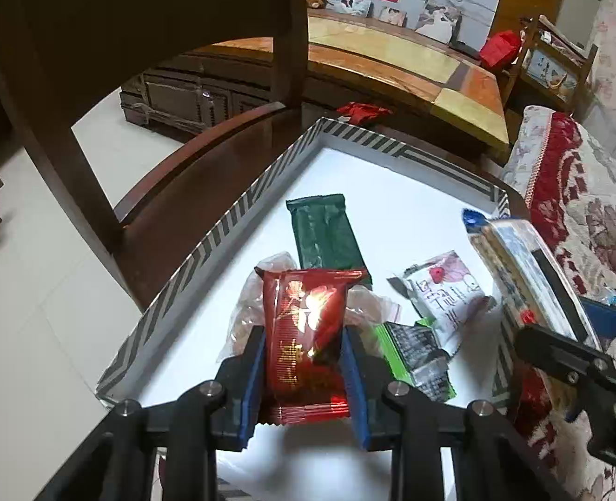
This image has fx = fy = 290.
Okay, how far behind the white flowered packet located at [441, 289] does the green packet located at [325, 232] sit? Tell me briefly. It's 1.5 inches deeper.
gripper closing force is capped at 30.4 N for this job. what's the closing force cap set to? the closing force is capped at 30.4 N.
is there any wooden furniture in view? yes, there is
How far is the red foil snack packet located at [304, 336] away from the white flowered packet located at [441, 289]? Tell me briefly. Looks like 5.1 inches.
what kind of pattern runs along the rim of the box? diagonal stripes
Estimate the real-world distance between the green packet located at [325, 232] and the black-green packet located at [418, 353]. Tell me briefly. It's about 4.7 inches.
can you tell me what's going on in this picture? a black and blue gripper is over a white-bottomed box of small wrapped packets, with wooden furniture and a patterned fabric around it.
